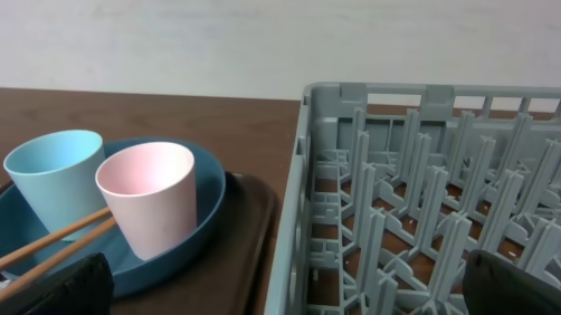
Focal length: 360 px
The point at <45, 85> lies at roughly 66.8 centimetres from the camera.
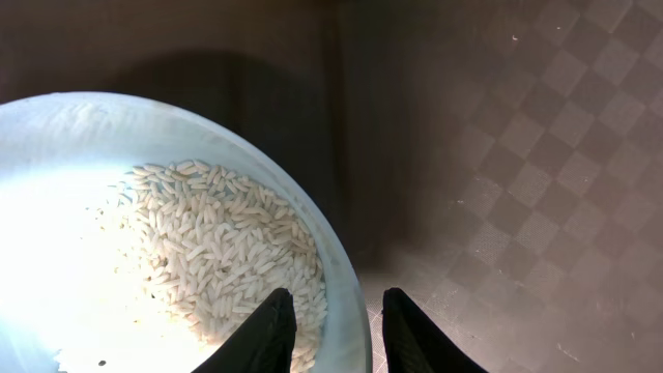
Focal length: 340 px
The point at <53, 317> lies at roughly 11.0 centimetres from the camera.
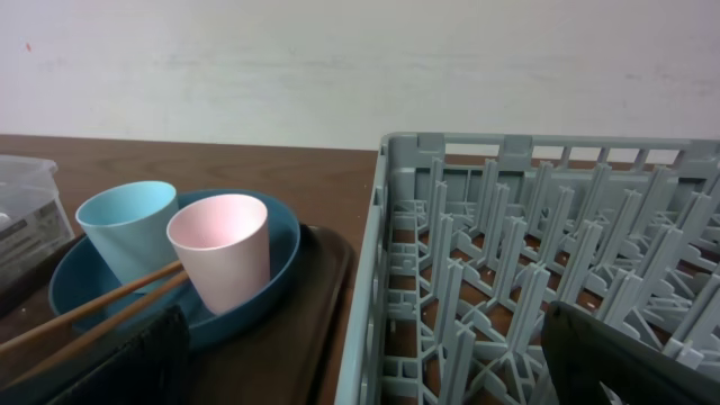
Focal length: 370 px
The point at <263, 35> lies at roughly 53.6 centimetres from the camera.
